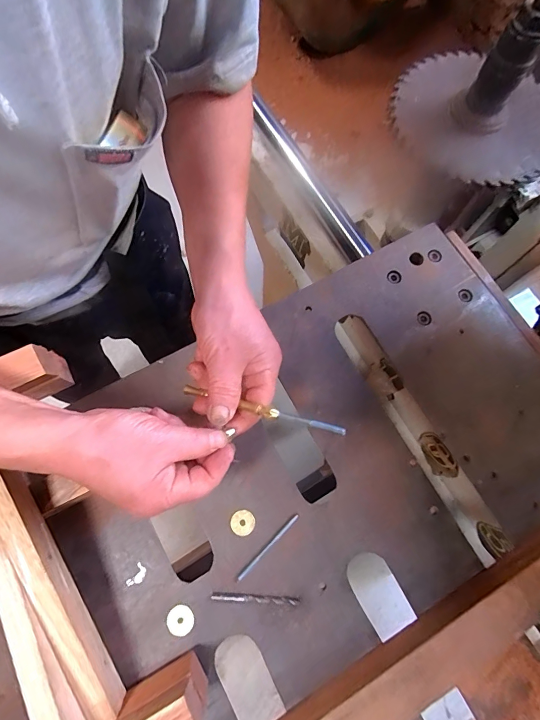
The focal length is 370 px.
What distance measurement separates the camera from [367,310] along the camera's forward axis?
45.8 cm

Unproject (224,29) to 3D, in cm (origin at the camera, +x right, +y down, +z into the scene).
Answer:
(-3.4, -24.8, 28.0)

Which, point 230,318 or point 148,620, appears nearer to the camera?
point 230,318

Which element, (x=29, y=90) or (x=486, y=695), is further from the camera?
(x=486, y=695)

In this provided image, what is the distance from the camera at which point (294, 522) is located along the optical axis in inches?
15.13

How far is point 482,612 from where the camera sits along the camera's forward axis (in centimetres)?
33.1

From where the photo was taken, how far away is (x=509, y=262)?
640 mm

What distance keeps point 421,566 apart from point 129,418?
32.9 cm

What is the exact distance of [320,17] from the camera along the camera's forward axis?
1.479 meters

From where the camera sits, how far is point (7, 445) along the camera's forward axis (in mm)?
242

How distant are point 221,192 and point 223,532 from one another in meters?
0.326

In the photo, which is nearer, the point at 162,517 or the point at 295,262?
the point at 162,517

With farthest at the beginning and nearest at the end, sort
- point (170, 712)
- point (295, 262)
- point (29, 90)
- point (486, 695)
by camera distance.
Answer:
1. point (295, 262)
2. point (486, 695)
3. point (170, 712)
4. point (29, 90)

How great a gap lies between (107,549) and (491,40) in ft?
6.810

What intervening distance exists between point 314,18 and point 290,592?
6.355 feet

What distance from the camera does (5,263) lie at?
0.932 ft

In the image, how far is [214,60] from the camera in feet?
0.949

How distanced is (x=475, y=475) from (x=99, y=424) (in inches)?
15.19

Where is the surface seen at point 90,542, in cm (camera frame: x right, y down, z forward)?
(-18.0, 18.2, 37.3)

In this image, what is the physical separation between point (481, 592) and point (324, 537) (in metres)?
0.147

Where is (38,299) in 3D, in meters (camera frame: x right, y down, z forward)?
(-0.212, -0.056, 0.342)

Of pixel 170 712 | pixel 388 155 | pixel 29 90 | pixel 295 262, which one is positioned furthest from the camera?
pixel 388 155

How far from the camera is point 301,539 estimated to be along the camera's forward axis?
38.1 centimetres
